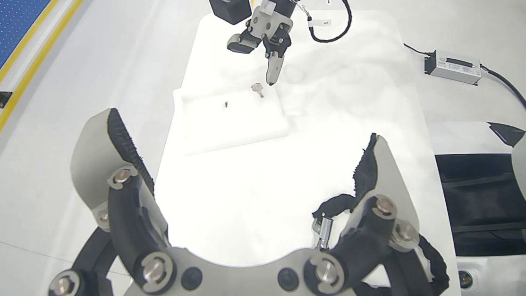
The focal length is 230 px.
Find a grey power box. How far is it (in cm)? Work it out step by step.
Position in the image: (441, 64)
Edge pixels: (424, 60), (480, 73)
Size in pixels = sqrt((480 - 424)**2 + (73 - 60)**2) = 57 px
True size ~ 29.3 cm
Distance from the camera = focal length * true size / size in pixels = 230 * 29.3 / 57 = 118.2 cm
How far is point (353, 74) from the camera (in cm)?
57.7
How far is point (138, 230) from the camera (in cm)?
7.0
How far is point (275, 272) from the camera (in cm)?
6.0
